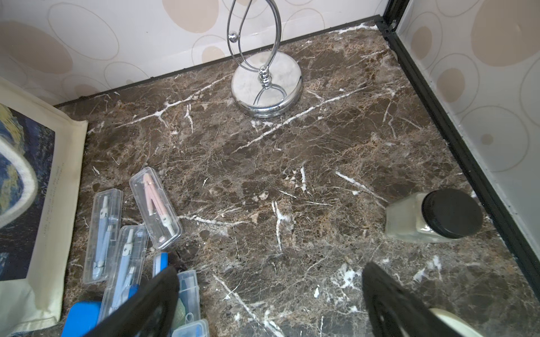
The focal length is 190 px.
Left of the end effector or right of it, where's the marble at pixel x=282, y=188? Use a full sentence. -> The side of the gripper that the marble at pixel x=282, y=188 is on is the right.
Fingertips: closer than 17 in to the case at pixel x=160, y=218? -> yes
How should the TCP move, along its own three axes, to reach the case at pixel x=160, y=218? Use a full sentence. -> Move 180 mm to the left, 120 mm down and 178 mm forward.
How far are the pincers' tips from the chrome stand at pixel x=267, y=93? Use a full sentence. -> The gap between the jaw tips and the chrome stand at pixel x=267, y=93 is about 321 mm.
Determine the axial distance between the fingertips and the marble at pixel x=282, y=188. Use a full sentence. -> Depth-wise, along the approach, the marble at pixel x=282, y=188 lies in front of the fingers by 201 mm.
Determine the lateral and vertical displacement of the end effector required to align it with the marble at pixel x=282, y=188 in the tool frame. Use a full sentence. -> The gripper should go 20 mm to the right and 80 mm down.
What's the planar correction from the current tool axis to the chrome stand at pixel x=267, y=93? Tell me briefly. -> You'd move 6 mm to the left and 46 mm up.
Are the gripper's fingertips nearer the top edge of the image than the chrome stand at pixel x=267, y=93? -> No.
